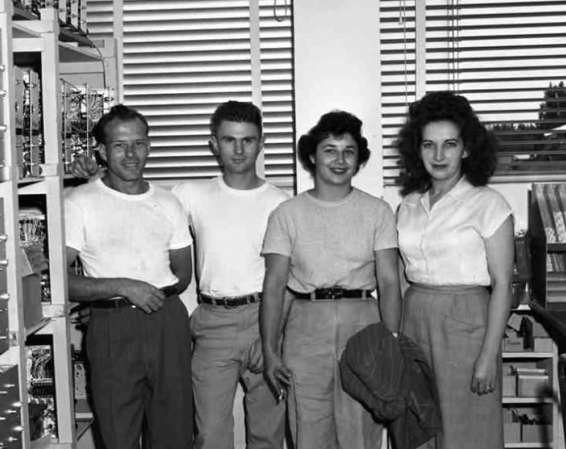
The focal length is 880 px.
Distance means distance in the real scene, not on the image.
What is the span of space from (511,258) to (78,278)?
61.2 inches

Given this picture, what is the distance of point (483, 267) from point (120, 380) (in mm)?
1355

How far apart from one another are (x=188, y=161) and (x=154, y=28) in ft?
2.14

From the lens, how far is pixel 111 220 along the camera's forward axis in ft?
10.8

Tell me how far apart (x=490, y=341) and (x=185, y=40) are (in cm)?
211

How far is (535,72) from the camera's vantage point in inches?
162

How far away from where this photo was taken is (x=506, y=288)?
302 cm

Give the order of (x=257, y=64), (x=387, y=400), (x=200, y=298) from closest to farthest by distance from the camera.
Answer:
(x=387, y=400) < (x=200, y=298) < (x=257, y=64)

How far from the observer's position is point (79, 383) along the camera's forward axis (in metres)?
3.89

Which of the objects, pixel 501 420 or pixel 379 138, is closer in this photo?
pixel 501 420

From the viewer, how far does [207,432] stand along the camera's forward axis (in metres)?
3.37

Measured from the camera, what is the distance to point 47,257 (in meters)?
3.32

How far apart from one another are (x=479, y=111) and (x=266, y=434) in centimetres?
181

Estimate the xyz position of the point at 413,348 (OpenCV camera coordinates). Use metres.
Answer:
(0.45, 0.43, 3.08)

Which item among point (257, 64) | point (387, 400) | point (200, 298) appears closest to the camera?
point (387, 400)

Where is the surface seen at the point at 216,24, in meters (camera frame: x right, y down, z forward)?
(-0.32, -0.95, 4.20)

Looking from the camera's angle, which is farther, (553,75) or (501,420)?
(553,75)

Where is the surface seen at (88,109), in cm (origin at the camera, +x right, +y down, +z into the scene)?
(-81, -48, 373)

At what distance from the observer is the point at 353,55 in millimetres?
3723

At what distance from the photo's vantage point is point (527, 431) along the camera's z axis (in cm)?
378

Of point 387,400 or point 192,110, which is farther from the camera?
point 192,110

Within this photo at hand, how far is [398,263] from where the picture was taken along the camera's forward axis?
3.25m

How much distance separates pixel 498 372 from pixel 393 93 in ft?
5.20
